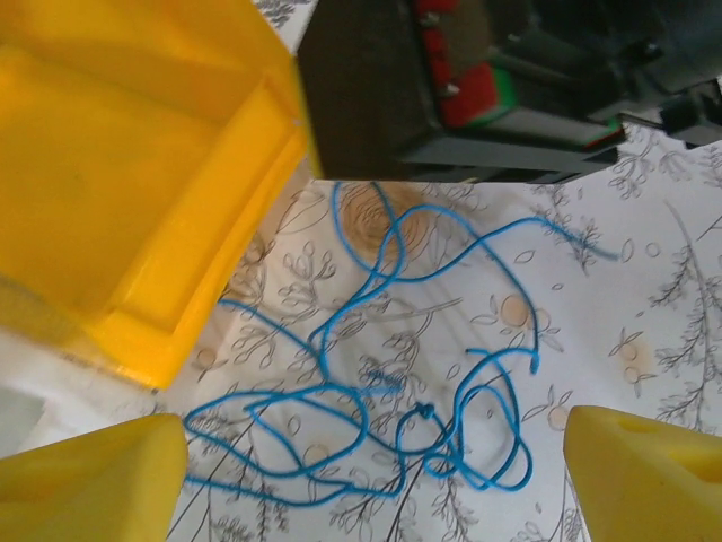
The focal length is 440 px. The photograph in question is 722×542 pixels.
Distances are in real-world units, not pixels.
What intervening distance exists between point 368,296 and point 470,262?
1.77 inches

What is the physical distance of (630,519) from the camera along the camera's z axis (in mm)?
71

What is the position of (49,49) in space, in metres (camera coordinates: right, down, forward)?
(-0.144, -0.101, 0.198)

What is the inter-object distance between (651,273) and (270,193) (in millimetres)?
158

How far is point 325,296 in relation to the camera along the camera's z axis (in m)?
0.17

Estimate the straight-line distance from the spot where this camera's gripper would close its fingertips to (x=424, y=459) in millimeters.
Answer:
71

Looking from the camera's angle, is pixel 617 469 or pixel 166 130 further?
pixel 166 130

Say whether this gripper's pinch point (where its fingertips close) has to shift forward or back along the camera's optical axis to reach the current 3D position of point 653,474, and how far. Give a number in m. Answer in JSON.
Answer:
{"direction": "back", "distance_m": 0.029}

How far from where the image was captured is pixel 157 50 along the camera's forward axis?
17.0cm

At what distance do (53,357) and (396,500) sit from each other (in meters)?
0.11

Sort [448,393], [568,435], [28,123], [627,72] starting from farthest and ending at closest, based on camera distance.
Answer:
[28,123], [448,393], [568,435], [627,72]

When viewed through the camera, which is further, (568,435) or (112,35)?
(112,35)

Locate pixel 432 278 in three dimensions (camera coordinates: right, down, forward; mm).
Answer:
(27, 3, 179)

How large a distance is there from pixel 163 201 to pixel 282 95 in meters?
0.07

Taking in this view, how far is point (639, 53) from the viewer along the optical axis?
6.4 cm

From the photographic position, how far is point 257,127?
6.06 inches

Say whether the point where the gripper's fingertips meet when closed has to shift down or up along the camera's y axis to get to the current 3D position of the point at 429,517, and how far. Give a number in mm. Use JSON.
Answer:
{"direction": "down", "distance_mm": 49}

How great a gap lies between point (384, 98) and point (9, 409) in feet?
0.39

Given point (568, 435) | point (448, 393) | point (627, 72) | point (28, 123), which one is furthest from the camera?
point (28, 123)

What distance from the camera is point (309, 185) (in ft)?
0.63

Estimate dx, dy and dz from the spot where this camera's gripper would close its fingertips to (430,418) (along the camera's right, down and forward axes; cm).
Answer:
(2.2, 1.9, 6.6)

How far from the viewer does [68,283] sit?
6.58 inches

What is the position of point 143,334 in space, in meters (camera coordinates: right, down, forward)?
(-0.063, 0.018, 0.125)

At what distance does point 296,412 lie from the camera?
0.16m

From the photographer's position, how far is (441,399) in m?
0.16

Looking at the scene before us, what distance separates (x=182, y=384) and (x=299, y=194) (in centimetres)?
8.9

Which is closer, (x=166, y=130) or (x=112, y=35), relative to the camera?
(x=112, y=35)
